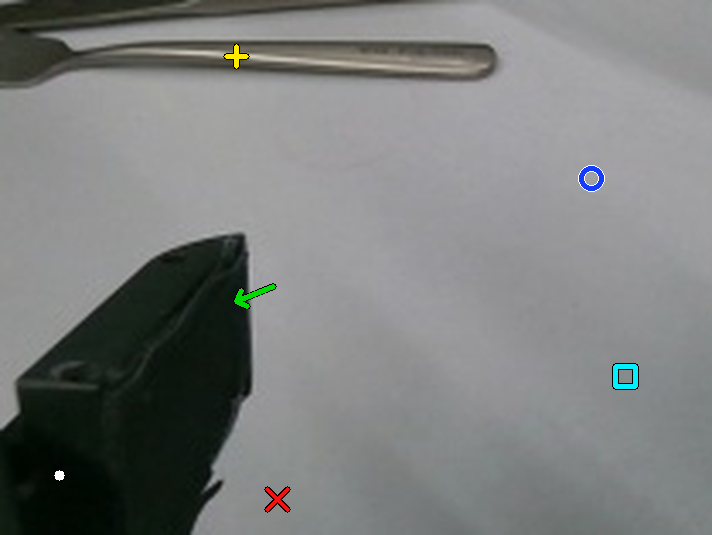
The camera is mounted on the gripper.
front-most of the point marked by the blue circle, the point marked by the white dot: the point marked by the white dot
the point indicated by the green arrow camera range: 8.5 cm
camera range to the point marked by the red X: 14.0 cm
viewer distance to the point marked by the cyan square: 13.9 cm
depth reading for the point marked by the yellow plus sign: 21.5 cm
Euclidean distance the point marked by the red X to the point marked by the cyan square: 6.9 cm
